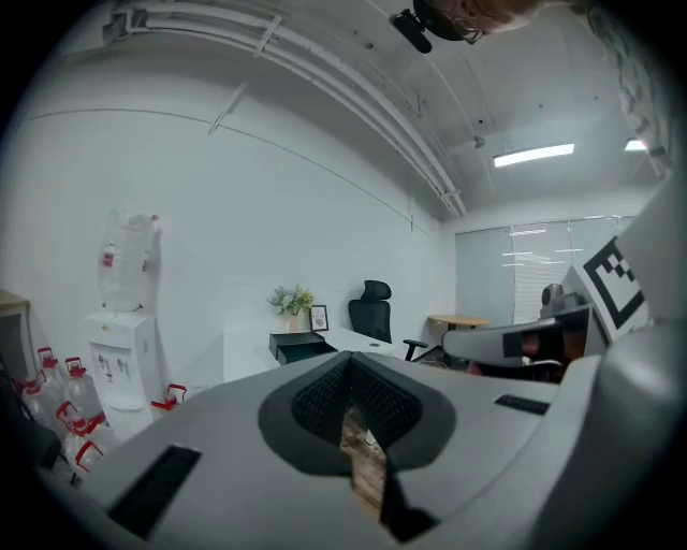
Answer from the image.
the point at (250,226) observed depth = 0.95 m
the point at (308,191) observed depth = 1.22 m
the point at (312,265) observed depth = 1.23 m
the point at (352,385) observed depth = 0.10 m
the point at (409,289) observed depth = 2.11 m
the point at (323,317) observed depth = 1.22 m
